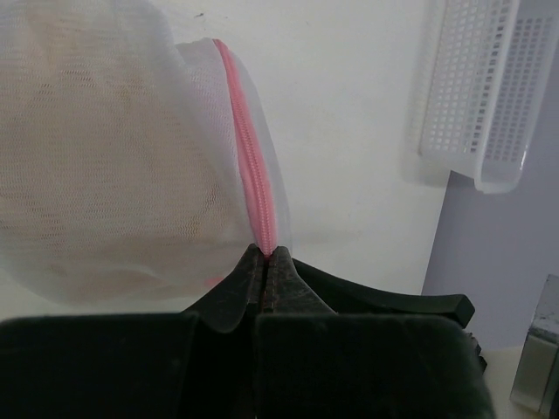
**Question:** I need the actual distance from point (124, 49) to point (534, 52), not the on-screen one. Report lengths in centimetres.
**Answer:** 67.9 centimetres

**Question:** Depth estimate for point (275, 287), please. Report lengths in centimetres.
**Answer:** 9.5 centimetres

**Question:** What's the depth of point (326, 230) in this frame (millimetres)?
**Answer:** 419 millimetres

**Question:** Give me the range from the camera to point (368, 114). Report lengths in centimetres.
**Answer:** 42.6 centimetres

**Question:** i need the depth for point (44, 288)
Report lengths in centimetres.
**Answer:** 21.4 centimetres

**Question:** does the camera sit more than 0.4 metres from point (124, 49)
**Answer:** No

